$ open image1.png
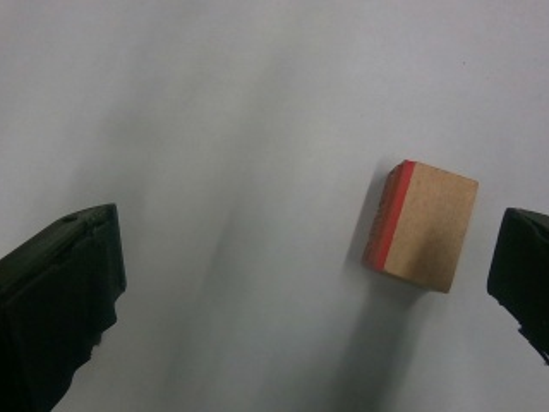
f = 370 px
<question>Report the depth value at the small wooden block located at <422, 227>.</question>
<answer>about 11.0 centimetres</answer>
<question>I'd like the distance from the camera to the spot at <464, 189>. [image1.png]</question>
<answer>about 10.9 centimetres</answer>
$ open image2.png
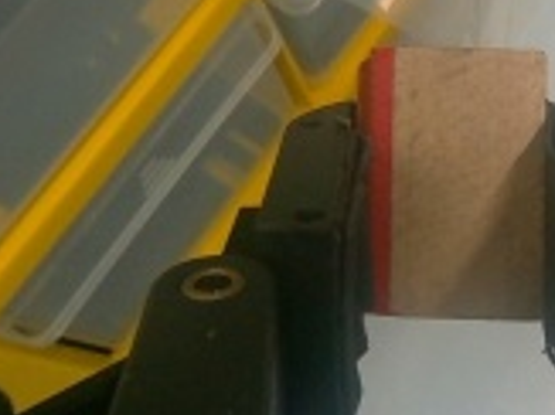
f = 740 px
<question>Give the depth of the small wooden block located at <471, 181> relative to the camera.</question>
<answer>about 8.7 centimetres</answer>
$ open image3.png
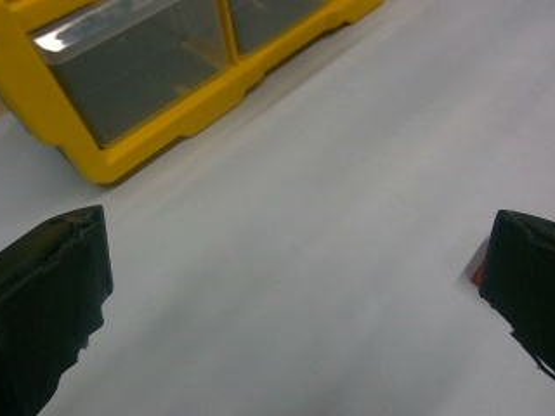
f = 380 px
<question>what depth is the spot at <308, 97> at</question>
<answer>about 28.9 centimetres</answer>
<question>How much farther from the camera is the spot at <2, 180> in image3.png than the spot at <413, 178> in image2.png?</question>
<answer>17.7 centimetres</answer>
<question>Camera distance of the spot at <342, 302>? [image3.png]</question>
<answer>about 19.3 centimetres</answer>
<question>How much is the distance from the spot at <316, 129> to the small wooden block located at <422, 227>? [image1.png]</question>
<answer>about 4.8 centimetres</answer>
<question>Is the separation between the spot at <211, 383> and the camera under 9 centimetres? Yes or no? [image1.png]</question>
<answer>no</answer>
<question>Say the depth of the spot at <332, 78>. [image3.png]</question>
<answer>about 30.1 centimetres</answer>
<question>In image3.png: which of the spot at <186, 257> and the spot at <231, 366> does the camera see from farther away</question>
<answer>the spot at <186, 257></answer>
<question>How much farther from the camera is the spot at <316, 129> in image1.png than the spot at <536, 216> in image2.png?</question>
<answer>4.3 centimetres</answer>
